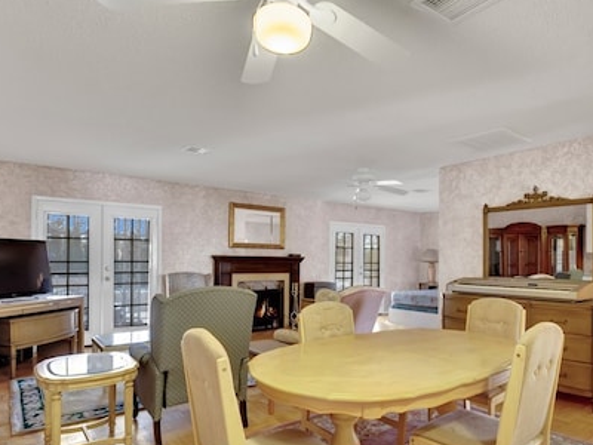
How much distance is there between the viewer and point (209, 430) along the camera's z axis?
1462mm

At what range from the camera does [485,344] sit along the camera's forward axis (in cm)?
215

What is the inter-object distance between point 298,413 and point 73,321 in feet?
10.5

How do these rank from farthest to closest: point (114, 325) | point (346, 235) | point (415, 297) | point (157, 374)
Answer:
point (346, 235) → point (415, 297) → point (114, 325) → point (157, 374)

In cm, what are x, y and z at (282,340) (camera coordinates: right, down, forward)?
(-12, 117, 409)

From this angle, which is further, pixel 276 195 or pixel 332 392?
pixel 276 195

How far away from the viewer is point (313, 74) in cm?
261

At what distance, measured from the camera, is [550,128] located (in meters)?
3.27

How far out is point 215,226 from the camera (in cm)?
673

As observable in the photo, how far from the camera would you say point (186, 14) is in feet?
6.81

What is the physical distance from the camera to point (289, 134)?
12.6 feet

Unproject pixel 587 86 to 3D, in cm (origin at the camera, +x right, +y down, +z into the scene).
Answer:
(185, -86, 249)

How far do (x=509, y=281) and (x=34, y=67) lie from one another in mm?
3877

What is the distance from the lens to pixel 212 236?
6691 mm

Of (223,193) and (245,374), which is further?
(223,193)

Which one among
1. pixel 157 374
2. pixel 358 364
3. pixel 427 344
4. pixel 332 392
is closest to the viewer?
pixel 332 392

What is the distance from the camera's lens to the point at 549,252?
12.0 feet

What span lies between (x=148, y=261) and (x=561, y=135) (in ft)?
17.6

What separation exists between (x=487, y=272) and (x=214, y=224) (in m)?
4.16

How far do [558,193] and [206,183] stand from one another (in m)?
4.65

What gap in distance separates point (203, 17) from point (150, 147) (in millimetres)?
2587

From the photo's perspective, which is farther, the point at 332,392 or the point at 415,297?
the point at 415,297

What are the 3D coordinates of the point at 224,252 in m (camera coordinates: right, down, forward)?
(-1.08, 0.51, 6.78)
